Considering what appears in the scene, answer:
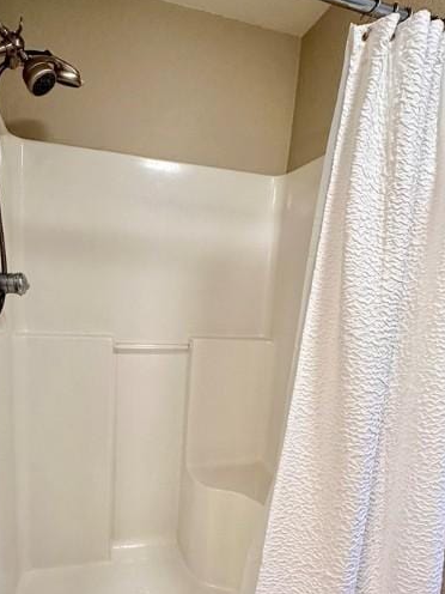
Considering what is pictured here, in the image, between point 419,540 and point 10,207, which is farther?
point 10,207

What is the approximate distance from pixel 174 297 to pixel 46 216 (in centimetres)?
56

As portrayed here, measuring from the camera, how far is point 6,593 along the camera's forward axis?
3.20 ft

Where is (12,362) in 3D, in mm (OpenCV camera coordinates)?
(-748, 234, 1207)

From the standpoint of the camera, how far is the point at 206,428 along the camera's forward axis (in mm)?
1504

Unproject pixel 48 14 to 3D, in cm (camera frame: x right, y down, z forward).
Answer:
(-60, -92, 135)

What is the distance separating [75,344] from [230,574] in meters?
1.04

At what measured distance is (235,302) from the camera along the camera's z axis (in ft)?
5.22

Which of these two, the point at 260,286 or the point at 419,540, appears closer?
the point at 419,540

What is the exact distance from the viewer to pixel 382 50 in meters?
0.79

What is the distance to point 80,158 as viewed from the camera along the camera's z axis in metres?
1.37

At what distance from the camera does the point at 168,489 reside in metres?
1.47

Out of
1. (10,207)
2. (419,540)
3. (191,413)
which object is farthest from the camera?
(191,413)

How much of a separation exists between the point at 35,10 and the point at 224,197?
34.3 inches

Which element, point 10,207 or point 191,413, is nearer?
point 10,207

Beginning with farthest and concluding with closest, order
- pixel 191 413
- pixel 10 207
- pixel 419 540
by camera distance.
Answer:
1. pixel 191 413
2. pixel 10 207
3. pixel 419 540

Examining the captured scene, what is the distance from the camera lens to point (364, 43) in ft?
2.68

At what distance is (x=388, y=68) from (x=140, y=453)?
1.39 metres

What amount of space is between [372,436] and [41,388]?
1108 millimetres

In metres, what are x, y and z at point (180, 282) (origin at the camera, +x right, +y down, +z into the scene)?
(-0.18, -0.05, 1.51)

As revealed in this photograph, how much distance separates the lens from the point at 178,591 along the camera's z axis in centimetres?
123

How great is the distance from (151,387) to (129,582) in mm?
767

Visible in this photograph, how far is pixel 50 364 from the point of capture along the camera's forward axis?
4.19 feet
